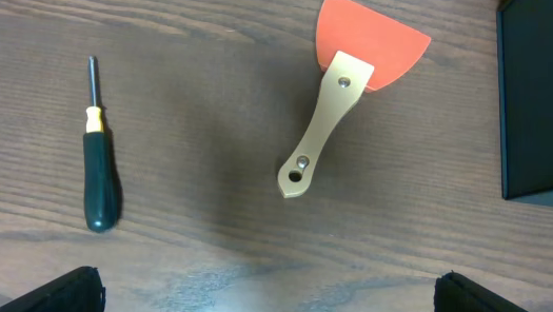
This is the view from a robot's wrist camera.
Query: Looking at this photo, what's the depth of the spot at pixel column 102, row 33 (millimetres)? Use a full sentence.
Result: The depth of the spot at pixel column 102, row 33 is 305 millimetres.
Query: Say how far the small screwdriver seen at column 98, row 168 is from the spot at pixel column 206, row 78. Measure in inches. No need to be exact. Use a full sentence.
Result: The distance from the small screwdriver seen at column 98, row 168 to the spot at pixel column 206, row 78 is 4 inches.
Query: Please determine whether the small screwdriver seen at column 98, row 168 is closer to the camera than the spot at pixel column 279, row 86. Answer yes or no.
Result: Yes.
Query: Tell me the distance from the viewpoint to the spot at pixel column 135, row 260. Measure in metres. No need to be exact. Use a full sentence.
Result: Along the camera's viewing axis, the spot at pixel column 135, row 260 is 0.25 metres out.
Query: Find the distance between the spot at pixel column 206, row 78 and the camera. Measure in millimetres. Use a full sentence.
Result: In camera coordinates, the spot at pixel column 206, row 78 has a depth of 295 millimetres.
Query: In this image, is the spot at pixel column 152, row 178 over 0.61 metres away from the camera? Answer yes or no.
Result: No.
